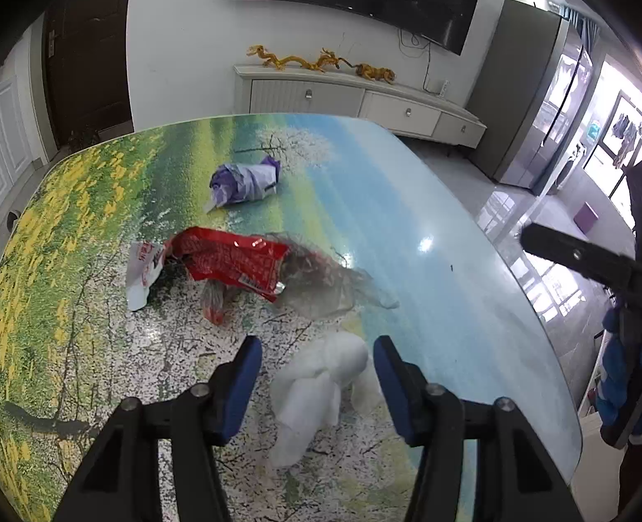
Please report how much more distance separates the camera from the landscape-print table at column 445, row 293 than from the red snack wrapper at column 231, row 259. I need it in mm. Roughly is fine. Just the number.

62

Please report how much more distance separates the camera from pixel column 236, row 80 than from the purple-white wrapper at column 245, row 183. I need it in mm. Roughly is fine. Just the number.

807

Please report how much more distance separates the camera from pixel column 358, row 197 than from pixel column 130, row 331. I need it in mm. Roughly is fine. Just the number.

120

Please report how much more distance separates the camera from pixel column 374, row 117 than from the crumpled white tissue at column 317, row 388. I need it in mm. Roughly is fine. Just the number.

1163

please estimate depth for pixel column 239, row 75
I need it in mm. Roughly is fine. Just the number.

846

